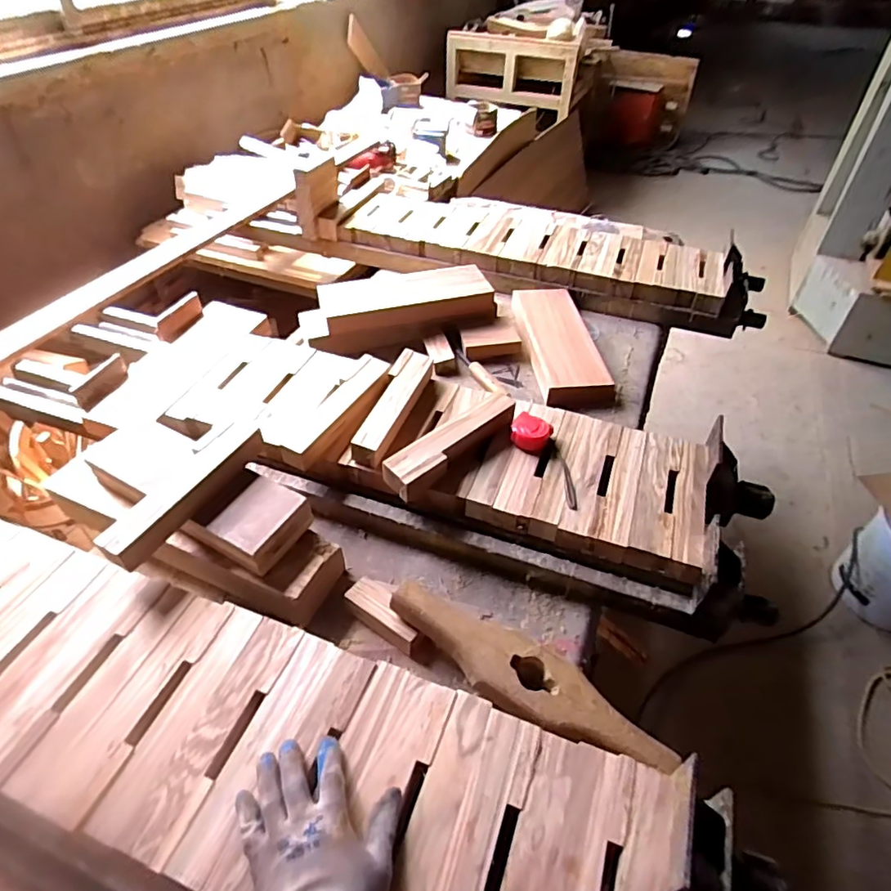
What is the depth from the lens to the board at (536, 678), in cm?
68.9
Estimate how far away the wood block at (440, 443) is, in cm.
88.5
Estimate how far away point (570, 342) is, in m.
1.21
